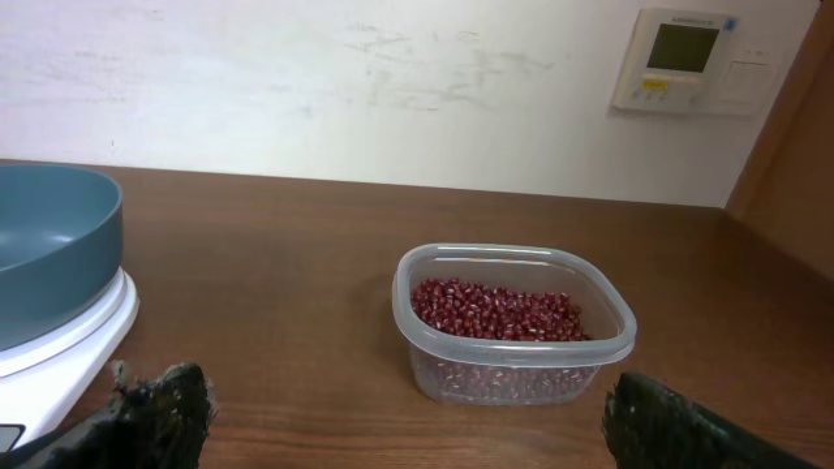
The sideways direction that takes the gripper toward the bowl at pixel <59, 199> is left.
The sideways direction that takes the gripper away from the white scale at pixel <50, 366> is right.
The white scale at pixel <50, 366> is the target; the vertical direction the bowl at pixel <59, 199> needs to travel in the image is down.
